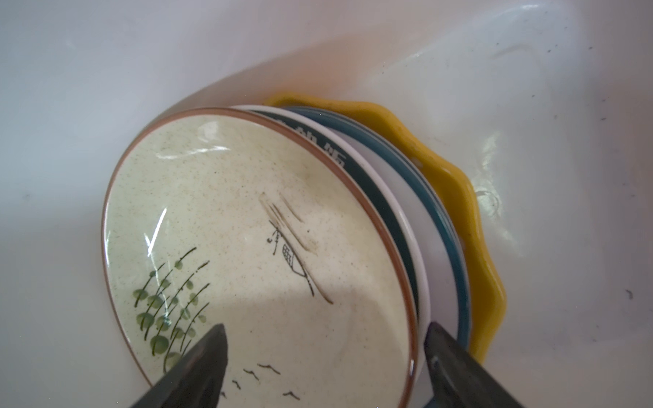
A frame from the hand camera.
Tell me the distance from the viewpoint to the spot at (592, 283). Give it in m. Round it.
0.14 meters
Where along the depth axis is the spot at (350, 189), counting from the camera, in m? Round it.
0.09 meters
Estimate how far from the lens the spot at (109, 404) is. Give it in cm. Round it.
32 centimeters
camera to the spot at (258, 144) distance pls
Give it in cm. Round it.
10 centimeters
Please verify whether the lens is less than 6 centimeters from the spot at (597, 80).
no
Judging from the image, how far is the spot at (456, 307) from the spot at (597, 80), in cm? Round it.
13 centimeters
